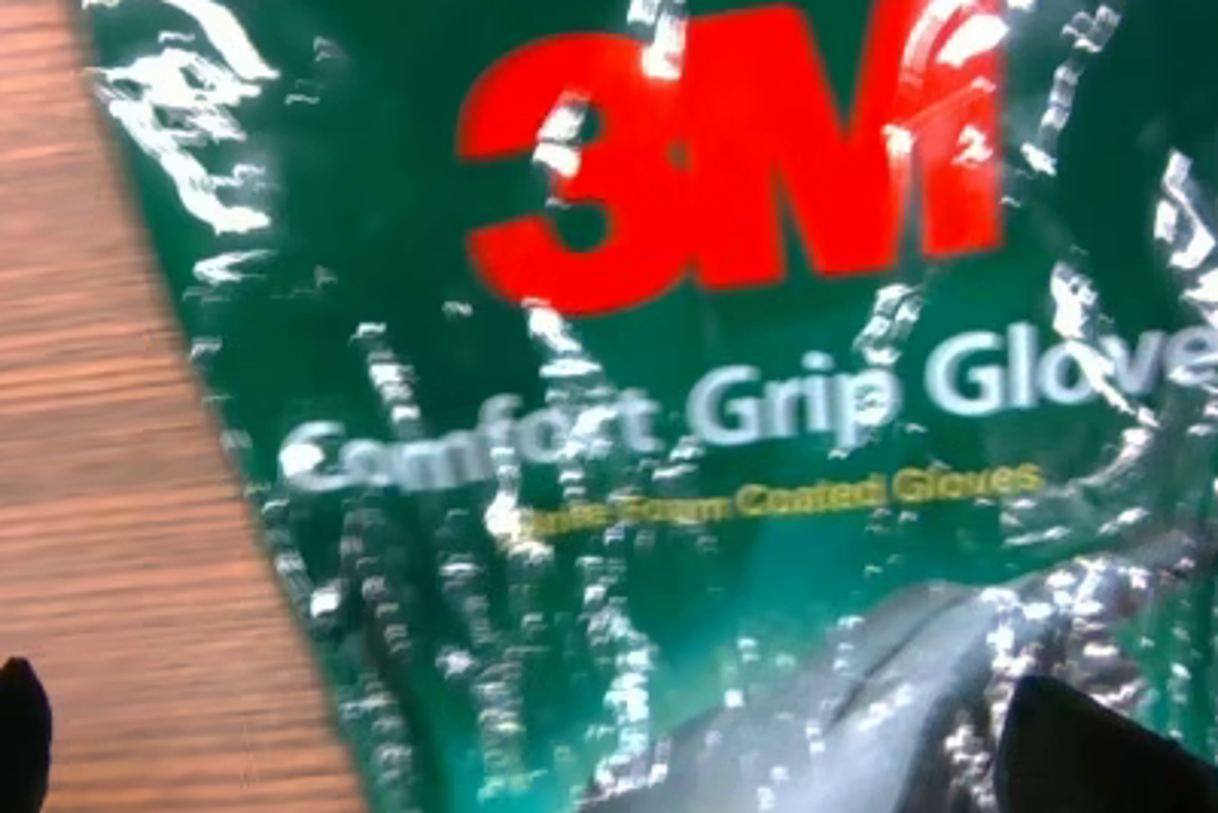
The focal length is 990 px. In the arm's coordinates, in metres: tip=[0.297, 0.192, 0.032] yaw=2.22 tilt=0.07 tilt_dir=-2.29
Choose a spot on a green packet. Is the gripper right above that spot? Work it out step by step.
Green packet: at (765, 168)
Spot straight below the gripper: (528, 532)
Error right in the image ≈ 0.027 m
Error up in the image ≈ 0.047 m
Image right, in the arm's axes = (cos(yaw), sin(yaw)) = (cos(2.22), sin(2.22)) = (-0.605, 0.797)
Image up, in the arm's axes = (-sin(yaw), cos(yaw)) = (-0.797, -0.605)
Move = error right × image right + error up × image up = 0.027 × (-0.605, 0.797) + 0.047 × (-0.797, -0.605) = (-0.054, -0.007) m
Goal = tip + move = (0.297, 0.192) + (-0.054, -0.007) = (0.243, 0.185) m
Distance to move = √((-0.054)² + (-0.007)²) = 0.054 m
Lined up (within 0.02 m)? 0.054 ≥ 0.02, so no
